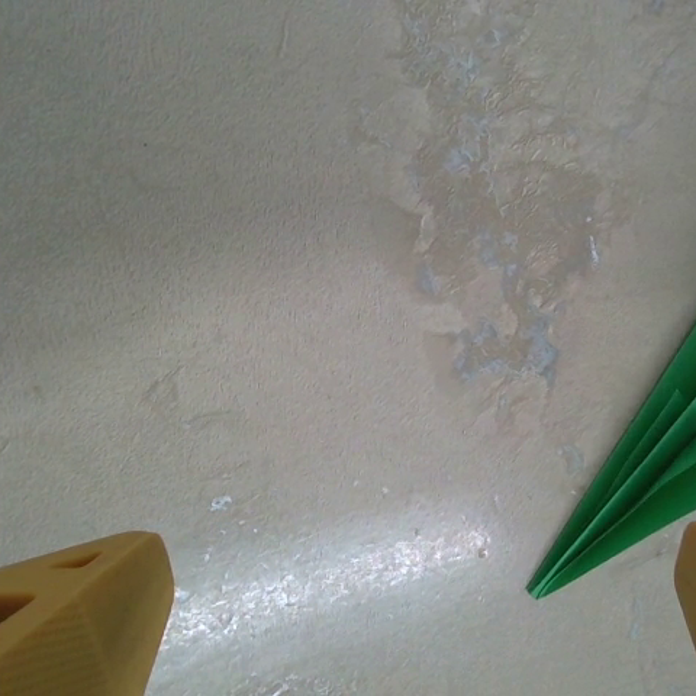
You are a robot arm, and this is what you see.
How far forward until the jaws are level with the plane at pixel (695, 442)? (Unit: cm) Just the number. 12.2
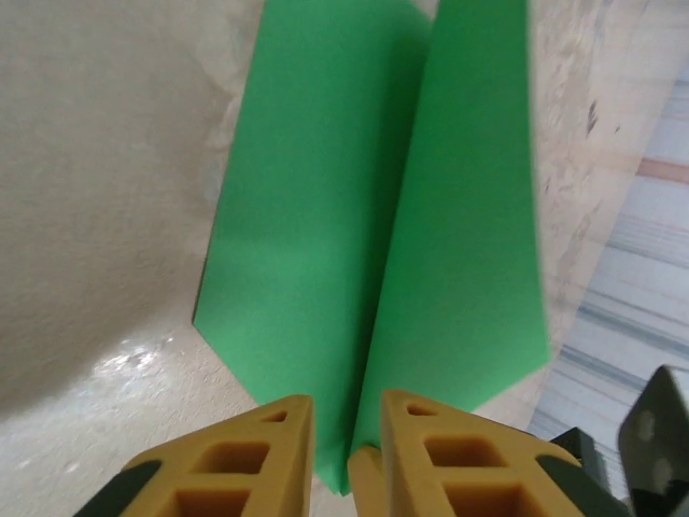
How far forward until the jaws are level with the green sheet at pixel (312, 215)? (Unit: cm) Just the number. 4.5
